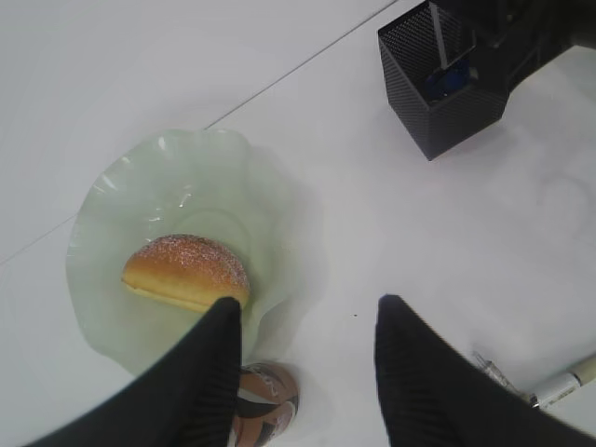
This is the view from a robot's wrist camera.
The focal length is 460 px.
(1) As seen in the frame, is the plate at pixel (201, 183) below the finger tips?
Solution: no
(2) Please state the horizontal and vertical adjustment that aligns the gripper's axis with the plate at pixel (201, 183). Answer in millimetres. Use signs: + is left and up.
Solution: [98, -64]
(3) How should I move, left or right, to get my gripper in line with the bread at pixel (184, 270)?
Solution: left
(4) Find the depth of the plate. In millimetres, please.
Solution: 443
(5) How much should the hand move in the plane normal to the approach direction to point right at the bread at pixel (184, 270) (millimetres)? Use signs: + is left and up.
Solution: [96, -108]
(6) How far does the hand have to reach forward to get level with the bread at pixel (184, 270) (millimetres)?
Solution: 228
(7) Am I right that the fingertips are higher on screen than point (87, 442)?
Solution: yes
